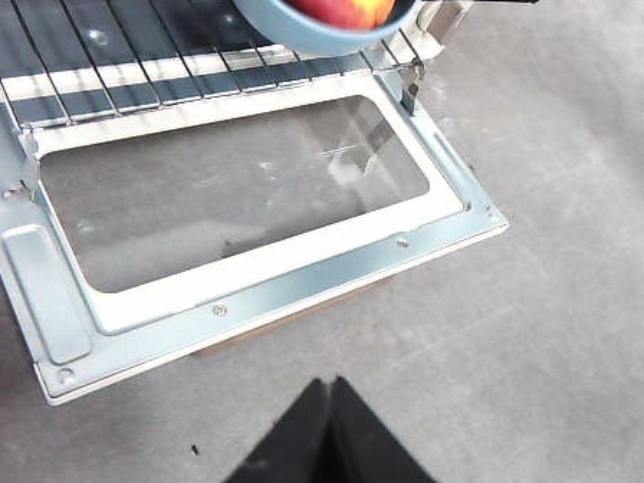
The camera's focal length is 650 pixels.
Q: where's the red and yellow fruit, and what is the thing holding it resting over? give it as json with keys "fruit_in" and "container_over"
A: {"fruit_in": "blue bowl", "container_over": "wire rack"}
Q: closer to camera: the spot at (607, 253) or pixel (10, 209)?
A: Pixel (10, 209)
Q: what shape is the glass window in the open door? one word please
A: rectangular
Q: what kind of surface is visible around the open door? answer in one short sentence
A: it's a plain grey surface that looks a bit like concrete.
